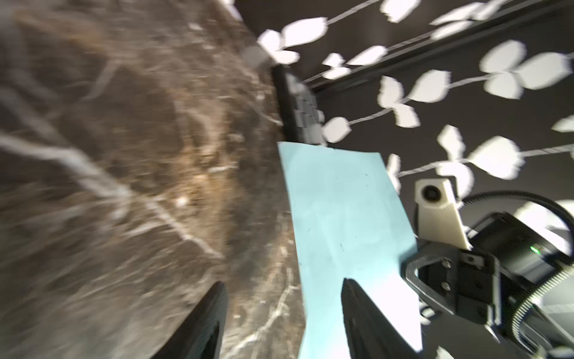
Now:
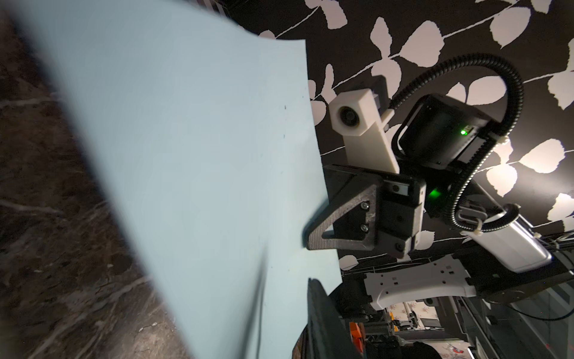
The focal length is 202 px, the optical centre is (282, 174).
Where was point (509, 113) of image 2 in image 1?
moved
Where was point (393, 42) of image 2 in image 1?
[461, 148]
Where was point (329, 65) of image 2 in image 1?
[394, 155]
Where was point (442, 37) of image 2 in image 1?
[516, 153]
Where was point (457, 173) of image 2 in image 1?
moved
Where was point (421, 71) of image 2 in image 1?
[492, 179]
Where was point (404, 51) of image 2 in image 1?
[474, 157]
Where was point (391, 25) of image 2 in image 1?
[461, 133]
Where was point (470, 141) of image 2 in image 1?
moved
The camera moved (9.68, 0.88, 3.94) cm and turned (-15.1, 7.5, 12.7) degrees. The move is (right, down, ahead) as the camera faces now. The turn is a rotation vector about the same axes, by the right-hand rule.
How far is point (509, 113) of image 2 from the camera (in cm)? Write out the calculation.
Same point in image 1: it moved, so can't triangulate
Depth by eye ≈ 17.5 cm
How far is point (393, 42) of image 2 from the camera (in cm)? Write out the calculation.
Same point in image 1: (461, 148)
Lens distortion: small, but non-square pixels can throw off triangulation
Depth by eye ≈ 55.8 cm
